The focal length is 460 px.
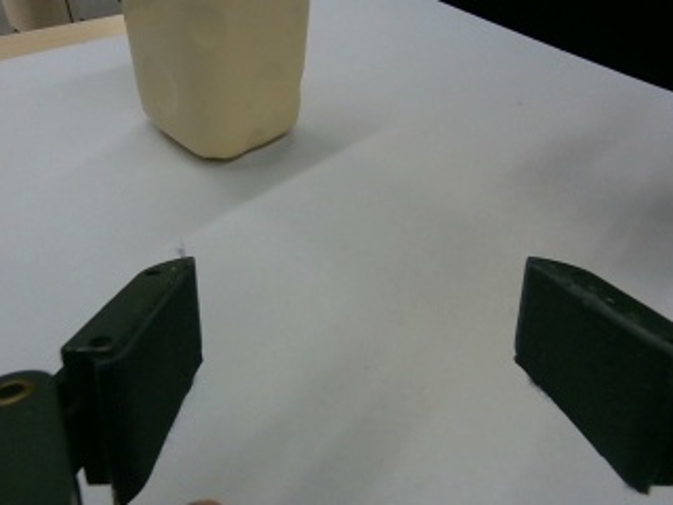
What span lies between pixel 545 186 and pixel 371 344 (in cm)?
18.7

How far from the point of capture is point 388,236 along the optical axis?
0.258 m

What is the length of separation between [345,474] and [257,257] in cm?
11.2

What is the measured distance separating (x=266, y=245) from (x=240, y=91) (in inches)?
3.35

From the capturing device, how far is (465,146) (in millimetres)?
336

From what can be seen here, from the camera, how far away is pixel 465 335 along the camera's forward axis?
0.712 ft

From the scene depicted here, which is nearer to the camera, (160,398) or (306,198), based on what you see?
(160,398)

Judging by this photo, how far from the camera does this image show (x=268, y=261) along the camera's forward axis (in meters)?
0.232

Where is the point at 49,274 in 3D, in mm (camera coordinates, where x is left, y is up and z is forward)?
(134, -10, 208)

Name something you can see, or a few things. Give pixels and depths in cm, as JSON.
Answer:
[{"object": "cup", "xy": [217, 72], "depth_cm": 23.0}]

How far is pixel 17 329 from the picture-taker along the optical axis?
186 mm

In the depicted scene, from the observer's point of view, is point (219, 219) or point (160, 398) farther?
point (219, 219)

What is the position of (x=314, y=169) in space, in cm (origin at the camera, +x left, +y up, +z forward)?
(1.4, 5.3, 29.3)

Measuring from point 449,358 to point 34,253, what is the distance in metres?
0.202

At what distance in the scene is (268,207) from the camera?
261mm

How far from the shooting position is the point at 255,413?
177 mm

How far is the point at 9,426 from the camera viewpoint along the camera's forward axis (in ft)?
0.176

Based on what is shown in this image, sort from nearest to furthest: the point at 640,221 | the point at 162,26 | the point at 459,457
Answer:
the point at 459,457 < the point at 162,26 < the point at 640,221
